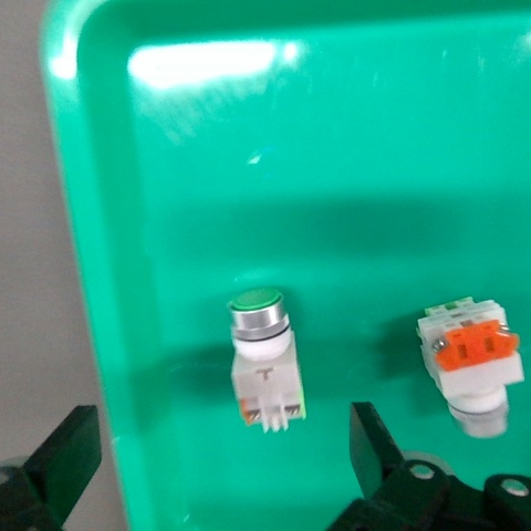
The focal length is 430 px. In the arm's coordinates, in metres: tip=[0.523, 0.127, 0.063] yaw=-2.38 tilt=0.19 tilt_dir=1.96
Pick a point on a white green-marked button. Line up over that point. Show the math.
White green-marked button: at (264, 361)
Where the gripper would land: (236, 383)
Error right in the picture ≈ 0.013 m
Error up in the picture ≈ 0.011 m
Picture right, in the arm's axes = (cos(yaw), sin(yaw)) = (cos(-2.38), sin(-2.38)) = (-0.724, -0.690)
Picture up, in the arm's axes = (-sin(yaw), cos(yaw)) = (0.690, -0.724)
Move = error right × picture right + error up × picture up = 0.013 × (-0.724, -0.690) + 0.011 × (0.690, -0.724) = (-0.002, -0.017) m
Goal = tip + move = (0.523, 0.127) + (-0.002, -0.017) = (0.521, 0.110) m
Length of the move = √((-0.002)² + (-0.017)²) = 0.017 m
Lined up already (within 0.02 m)? 0.017 < 0.02, so yes
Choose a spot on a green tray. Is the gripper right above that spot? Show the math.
Green tray: at (337, 166)
Where the gripper would land: (236, 383)
Error right in the picture ≈ 0.048 m
Error up in the picture ≈ 0.097 m
Picture right, in the arm's axes = (cos(yaw), sin(yaw)) = (cos(-2.38), sin(-2.38)) = (-0.724, -0.690)
Picture up, in the arm's axes = (-sin(yaw), cos(yaw)) = (0.690, -0.724)
Move = error right × picture right + error up × picture up = 0.048 × (-0.724, -0.690) + 0.097 × (0.690, -0.724) = (0.032, -0.103) m
Goal = tip + move = (0.523, 0.127) + (0.032, -0.103) = (0.555, 0.024) m
Length of the move = √(0.032² + (-0.103)²) = 0.108 m
Lined up (within 0.02 m)? 0.108 ≥ 0.02, so no
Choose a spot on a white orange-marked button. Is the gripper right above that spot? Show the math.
White orange-marked button: at (471, 361)
Where the gripper would land: (236, 383)
Error right in the picture ≈ 0.108 m
Error up in the picture ≈ 0.010 m
Picture right, in the arm's axes = (cos(yaw), sin(yaw)) = (cos(-2.38), sin(-2.38)) = (-0.724, -0.690)
Picture up, in the arm's axes = (-sin(yaw), cos(yaw)) = (0.690, -0.724)
Move = error right × picture right + error up × picture up = 0.108 × (-0.724, -0.690) + 0.010 × (0.690, -0.724) = (-0.071, -0.082) m
Goal = tip + move = (0.523, 0.127) + (-0.071, -0.082) = (0.452, 0.045) m
Length of the move = √((-0.071)² + (-0.082)²) = 0.108 m
Lined up (within 0.02 m)? 0.108 ≥ 0.02, so no
